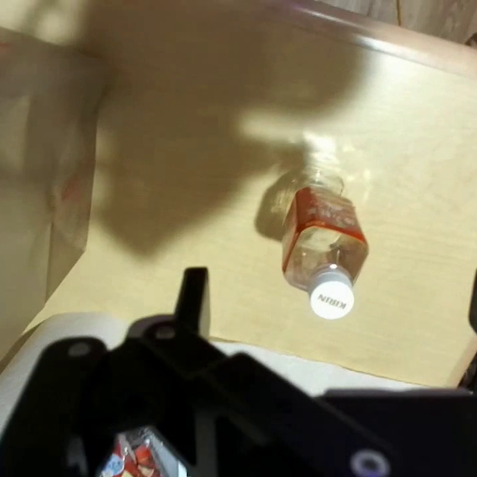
Quick check: how far is the bottle near (324,244) from the white cap near (330,290)?
=> Roughly 52 millimetres in a straight line.
Before I do anything, I need to know how wide the white cap is.
=> Roughly 29 millimetres.
Say the depth of the bottle near (324,244).
=> The bottle near (324,244) sits about 374 millimetres away.
